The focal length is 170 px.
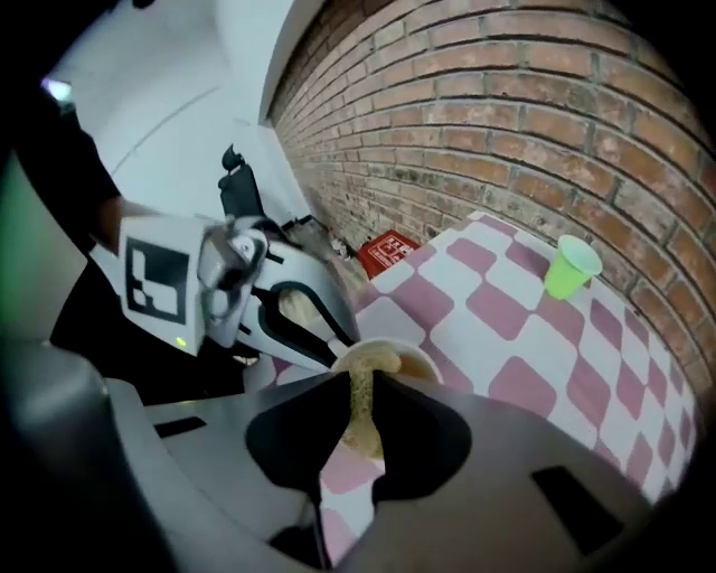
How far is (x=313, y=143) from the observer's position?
0.917m

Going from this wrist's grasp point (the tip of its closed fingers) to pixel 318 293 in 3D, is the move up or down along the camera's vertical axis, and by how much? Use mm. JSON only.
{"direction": "up", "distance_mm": 48}

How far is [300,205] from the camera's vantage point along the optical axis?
2.294m

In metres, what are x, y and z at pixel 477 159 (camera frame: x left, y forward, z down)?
(-0.258, 0.276, -0.286)

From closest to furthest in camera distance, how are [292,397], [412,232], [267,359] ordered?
[292,397], [267,359], [412,232]

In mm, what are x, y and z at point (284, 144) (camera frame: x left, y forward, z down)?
(889, 1524, -1676)

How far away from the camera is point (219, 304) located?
4.18 inches

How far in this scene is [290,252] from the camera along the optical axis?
0.121 m

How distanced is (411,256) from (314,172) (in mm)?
1397

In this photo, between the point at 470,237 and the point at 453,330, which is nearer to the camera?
the point at 453,330

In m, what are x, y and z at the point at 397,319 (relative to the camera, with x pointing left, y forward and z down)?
(-0.053, 0.238, 0.045)

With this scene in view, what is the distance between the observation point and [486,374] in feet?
0.524

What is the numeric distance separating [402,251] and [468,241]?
0.367 metres

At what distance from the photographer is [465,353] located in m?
0.183

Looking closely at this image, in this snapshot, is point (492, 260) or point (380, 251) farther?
point (380, 251)

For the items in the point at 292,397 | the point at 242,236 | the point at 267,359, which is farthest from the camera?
the point at 267,359

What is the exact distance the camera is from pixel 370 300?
0.885 ft

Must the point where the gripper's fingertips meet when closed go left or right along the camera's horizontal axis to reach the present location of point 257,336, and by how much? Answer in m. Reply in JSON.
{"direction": "left", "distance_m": 0.085}

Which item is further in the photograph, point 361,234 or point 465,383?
point 361,234

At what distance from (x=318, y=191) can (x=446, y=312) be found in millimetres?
1675

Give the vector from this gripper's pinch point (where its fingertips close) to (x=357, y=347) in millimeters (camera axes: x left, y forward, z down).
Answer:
(-4, 31, -3)

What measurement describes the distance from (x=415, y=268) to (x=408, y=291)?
0.051 m

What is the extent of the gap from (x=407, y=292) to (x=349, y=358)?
15.9cm

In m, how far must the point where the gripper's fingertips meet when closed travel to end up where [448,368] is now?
0.140

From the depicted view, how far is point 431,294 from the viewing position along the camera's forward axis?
246mm

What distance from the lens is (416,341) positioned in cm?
21.0

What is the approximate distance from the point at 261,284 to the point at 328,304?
57 mm
